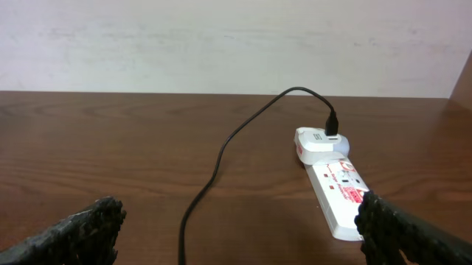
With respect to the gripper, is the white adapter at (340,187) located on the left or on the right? Hmm, right.
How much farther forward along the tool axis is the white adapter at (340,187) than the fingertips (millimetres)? Something like 166 millimetres.
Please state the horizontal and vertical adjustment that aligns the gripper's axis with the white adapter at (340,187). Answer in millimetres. You'd move 129 millimetres right and 112 millimetres down.
